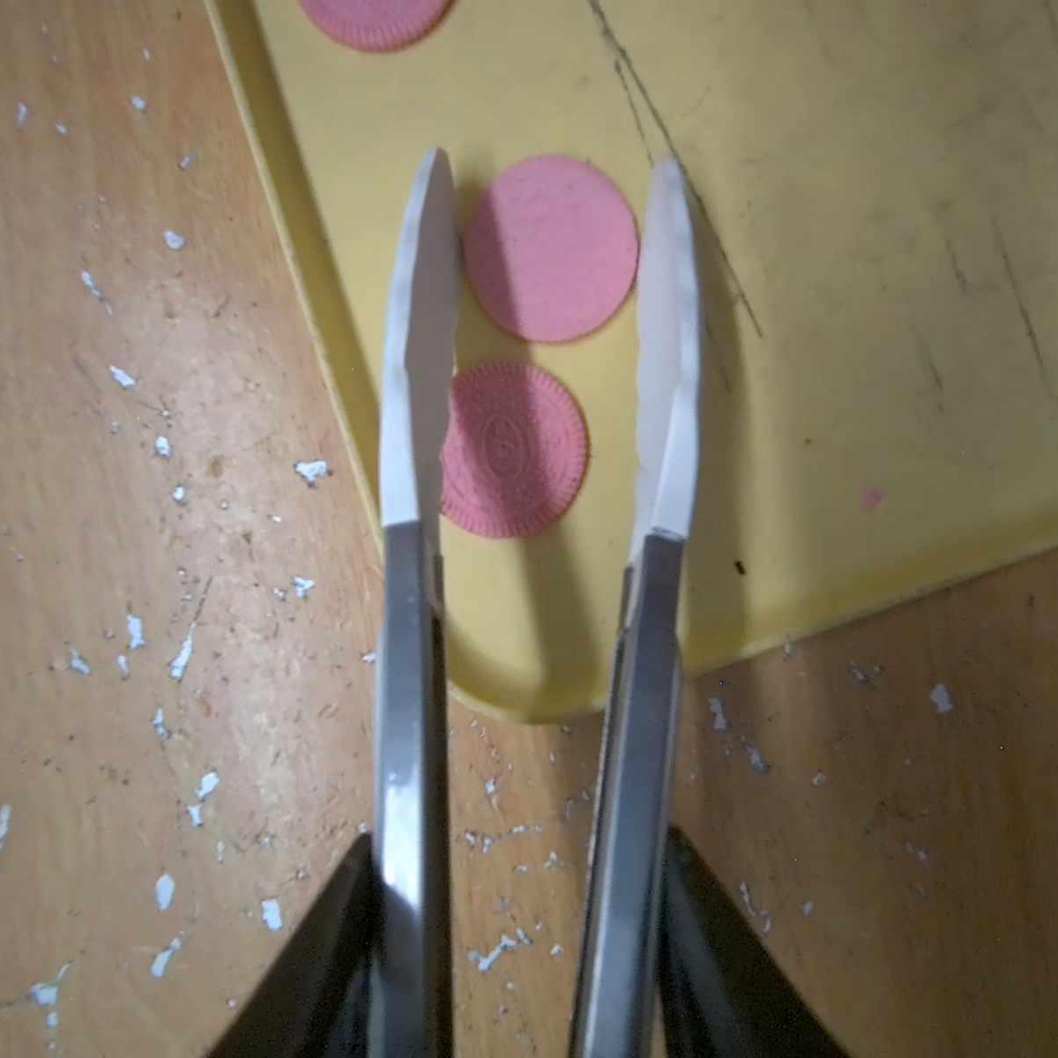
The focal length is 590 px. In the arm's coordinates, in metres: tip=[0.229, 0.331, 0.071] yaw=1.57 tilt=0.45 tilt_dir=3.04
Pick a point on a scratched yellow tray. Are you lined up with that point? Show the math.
Scratched yellow tray: pixel (1018, 222)
Spot straight below the gripper: (494, 721)
Error right in the image ≈ 0.137 m
Error up in the image ≈ 0.125 m
Image right, in the arm's axes = (cos(yaw), sin(yaw)) = (cos(1.57), sin(1.57)) = (0.001, 1.000)
Image up, in the arm's axes = (-sin(yaw), cos(yaw)) = (-1.000, 0.001)
Move = error right × image right + error up × image up = 0.137 × (0.001, 1.000) + 0.125 × (-1.000, 0.001) = (-0.125, 0.137) m
New position = tip + move = (0.229, 0.331) + (-0.125, 0.137) = (0.104, 0.468) m
Distance to move = √((-0.125)² + 0.137²) = 0.185 m
Lined up (within 0.02 m)? 0.185 ≥ 0.02, so no
